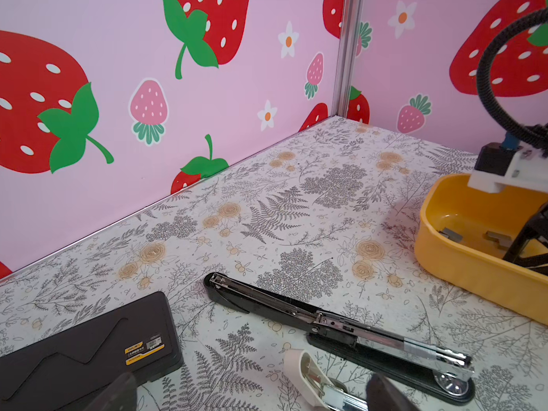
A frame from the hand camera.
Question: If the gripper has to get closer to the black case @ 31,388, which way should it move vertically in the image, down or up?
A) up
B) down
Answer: B

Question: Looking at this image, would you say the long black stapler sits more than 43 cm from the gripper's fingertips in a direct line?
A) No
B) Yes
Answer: A

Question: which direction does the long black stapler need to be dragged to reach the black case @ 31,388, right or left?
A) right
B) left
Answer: B

